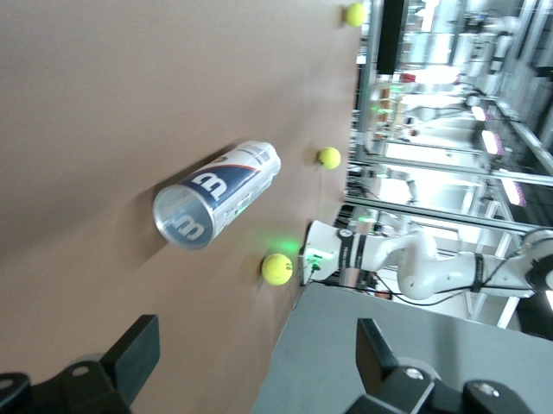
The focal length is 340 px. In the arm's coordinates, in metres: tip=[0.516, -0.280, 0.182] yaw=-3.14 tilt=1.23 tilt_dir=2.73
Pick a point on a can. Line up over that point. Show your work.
Can: pixel (196, 207)
Where the gripper would land: (3, 260)
Error right in the image ≈ 0.162 m
Error up in the image ≈ -0.029 m, ignoring height (the point only appears above the landing spot because of the viewpoint)
Image right, in the arm's axes = (cos(yaw), sin(yaw)) = (cos(-3.14), sin(-3.14)) = (-1.000, -0.002)
Image up, in the arm's axes = (-sin(yaw), cos(yaw)) = (0.002, -1.000)
Move = error right × image right + error up × image up = 0.162 × (-1.000, -0.002) + (-0.029) × (0.002, -1.000) = (-0.162, 0.029) m
Target = tip + move = (0.516, -0.280) + (-0.162, 0.029) = (0.354, -0.251) m
Distance to move = √((-0.162)² + 0.029²) = 0.165 m
Lined up before moving (within 0.02 m)? 0.165 ≥ 0.02, so no
